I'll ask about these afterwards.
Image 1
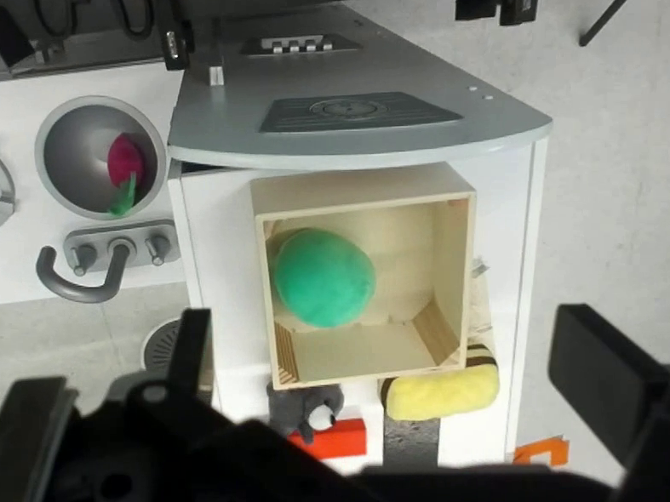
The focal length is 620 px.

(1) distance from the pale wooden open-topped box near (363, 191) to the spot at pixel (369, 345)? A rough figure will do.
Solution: about 0.13m
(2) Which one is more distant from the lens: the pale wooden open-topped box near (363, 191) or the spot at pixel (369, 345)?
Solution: the spot at pixel (369, 345)
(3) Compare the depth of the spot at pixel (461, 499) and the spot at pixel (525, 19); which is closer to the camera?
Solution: the spot at pixel (461, 499)
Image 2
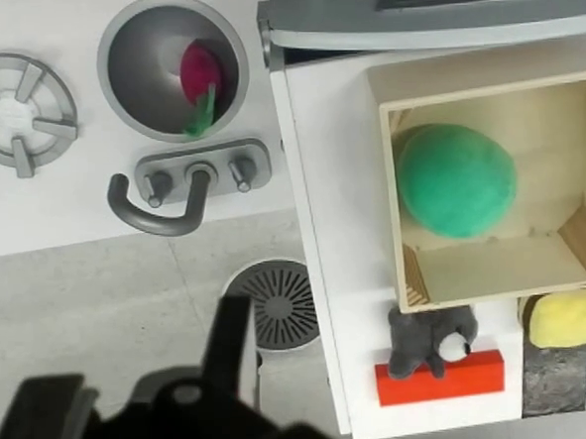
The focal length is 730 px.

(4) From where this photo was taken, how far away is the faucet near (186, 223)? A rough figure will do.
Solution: about 0.73m
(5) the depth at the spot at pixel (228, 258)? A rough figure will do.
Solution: about 1.44m
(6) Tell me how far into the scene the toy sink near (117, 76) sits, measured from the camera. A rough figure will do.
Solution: about 0.81m
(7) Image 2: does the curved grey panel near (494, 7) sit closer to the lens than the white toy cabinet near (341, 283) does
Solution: yep
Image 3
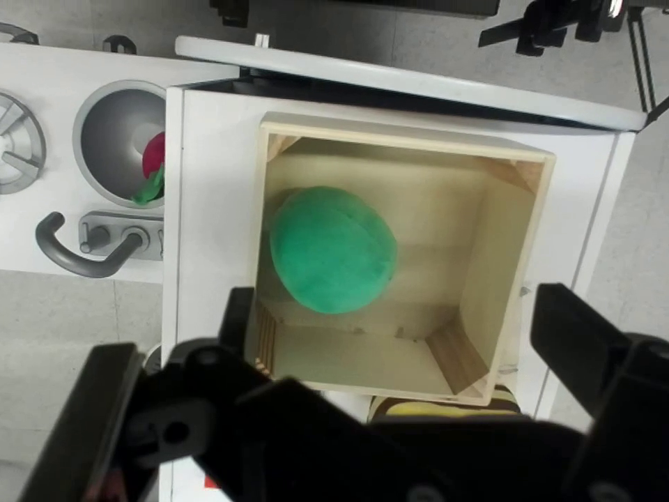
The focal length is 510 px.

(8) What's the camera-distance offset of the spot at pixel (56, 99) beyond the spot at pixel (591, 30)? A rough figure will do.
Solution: about 0.26m
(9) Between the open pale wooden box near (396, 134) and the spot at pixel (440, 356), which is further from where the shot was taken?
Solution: the spot at pixel (440, 356)
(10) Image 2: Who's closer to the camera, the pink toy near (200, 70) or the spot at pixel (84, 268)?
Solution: the pink toy near (200, 70)
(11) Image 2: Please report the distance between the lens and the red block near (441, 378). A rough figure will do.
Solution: about 0.48m
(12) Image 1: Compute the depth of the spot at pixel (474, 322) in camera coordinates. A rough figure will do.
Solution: about 0.49m
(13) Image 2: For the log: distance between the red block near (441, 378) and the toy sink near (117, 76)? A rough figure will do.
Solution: about 0.51m
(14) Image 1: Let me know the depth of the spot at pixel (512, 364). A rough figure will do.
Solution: about 0.51m
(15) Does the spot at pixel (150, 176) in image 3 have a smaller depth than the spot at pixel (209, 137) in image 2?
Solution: yep
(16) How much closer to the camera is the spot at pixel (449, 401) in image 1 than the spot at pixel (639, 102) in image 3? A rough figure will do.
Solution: 0.63m
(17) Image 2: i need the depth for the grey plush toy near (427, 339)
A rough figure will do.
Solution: about 0.48m
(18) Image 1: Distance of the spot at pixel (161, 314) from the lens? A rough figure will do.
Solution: about 1.38m
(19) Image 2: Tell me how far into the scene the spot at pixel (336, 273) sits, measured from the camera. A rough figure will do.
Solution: about 0.48m
